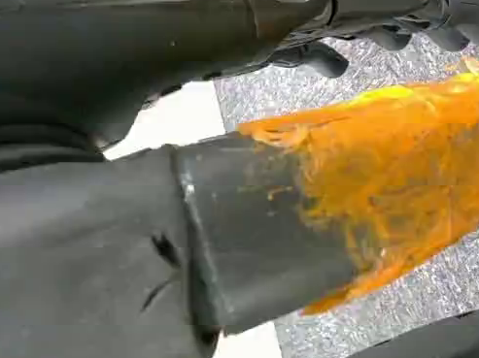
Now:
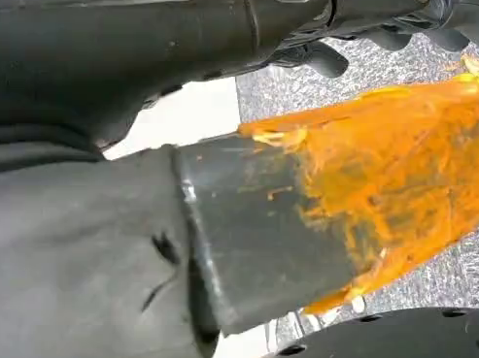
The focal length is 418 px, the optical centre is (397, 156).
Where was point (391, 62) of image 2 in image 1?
hidden
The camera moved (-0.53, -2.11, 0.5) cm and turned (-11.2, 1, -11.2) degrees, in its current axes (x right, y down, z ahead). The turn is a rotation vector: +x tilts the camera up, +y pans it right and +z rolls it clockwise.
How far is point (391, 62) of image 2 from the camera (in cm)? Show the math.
Match in image 1: hidden, so can't triangulate
Estimated depth ≈ 65.6 cm
